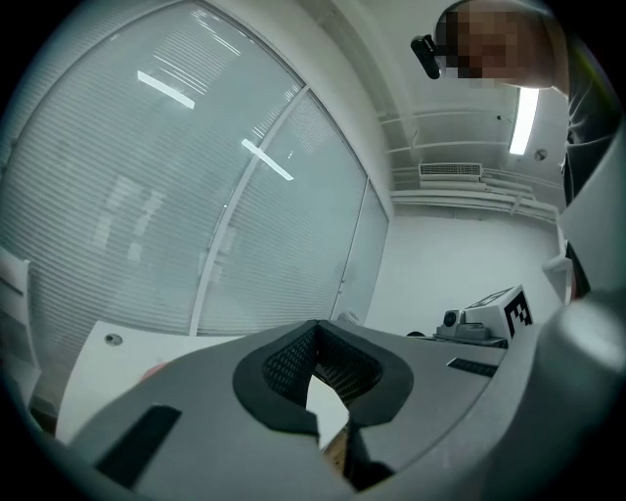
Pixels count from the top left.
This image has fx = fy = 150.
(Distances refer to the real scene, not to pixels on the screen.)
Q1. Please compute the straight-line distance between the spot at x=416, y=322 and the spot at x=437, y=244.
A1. Approximately 4.0 ft

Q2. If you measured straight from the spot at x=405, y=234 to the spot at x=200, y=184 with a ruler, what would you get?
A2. Approximately 8.4 ft

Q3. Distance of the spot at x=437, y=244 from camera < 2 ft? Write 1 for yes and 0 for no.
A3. 0

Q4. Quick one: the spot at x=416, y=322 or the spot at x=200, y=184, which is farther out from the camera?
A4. The spot at x=416, y=322

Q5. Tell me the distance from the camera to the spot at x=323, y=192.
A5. Approximately 3.2 ft

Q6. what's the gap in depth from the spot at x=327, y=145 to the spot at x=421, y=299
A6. Approximately 2.7 ft

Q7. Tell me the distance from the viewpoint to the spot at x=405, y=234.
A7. Approximately 7.0 ft

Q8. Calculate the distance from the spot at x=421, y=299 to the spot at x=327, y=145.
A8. Approximately 7.2 ft

